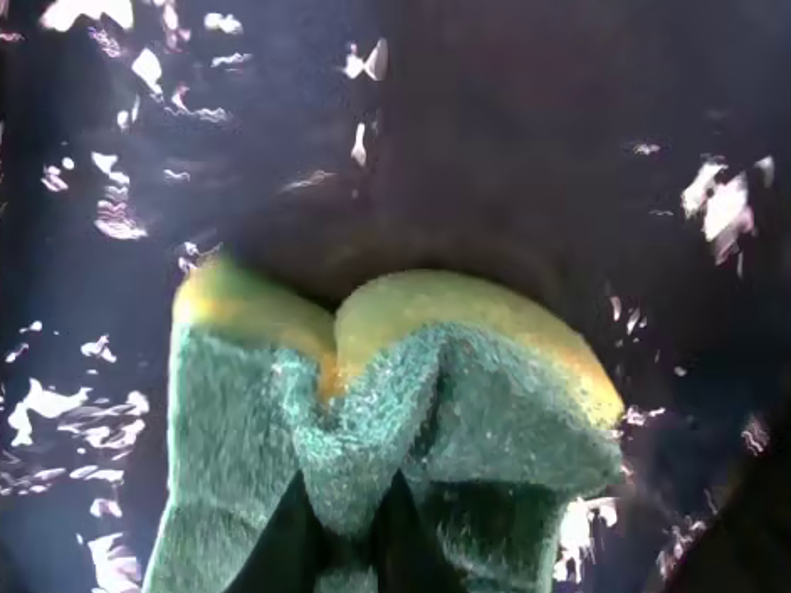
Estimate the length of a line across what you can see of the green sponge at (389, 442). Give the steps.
True size ~ 7.6 cm
Endpoints: (169, 430), (619, 456)
Apparent size = sqrt((619 - 169)**2 + (456 - 430)**2) = 451 px
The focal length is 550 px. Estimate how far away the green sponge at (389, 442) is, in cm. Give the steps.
Depth = focal length * true size / apparent size = 550 * 7.6 / 451 = 9.3 cm
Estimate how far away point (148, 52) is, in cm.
9.5
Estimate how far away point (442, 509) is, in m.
0.092
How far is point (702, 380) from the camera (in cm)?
11.8
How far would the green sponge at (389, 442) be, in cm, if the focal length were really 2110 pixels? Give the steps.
Depth = focal length * true size / apparent size = 2110 * 7.6 / 451 = 35.6 cm
